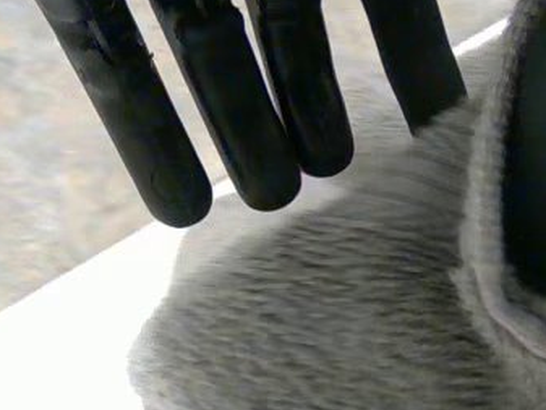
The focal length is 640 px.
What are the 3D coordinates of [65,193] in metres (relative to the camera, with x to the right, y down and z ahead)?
(-0.171, -0.009, 0.567)

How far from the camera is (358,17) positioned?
1.931 feet

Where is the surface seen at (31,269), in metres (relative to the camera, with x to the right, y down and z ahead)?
(-0.201, 0.055, 0.570)

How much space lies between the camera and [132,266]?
48.2 centimetres

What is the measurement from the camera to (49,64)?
1.807 ft

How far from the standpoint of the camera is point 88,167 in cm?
56.7

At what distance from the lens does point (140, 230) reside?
572mm

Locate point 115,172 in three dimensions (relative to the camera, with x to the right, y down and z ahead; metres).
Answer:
(-0.132, -0.027, 0.571)

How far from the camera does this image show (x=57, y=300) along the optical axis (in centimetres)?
50.3

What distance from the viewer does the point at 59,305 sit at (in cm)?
48.7

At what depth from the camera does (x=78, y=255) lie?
1.888 ft

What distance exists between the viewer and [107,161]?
56.9cm
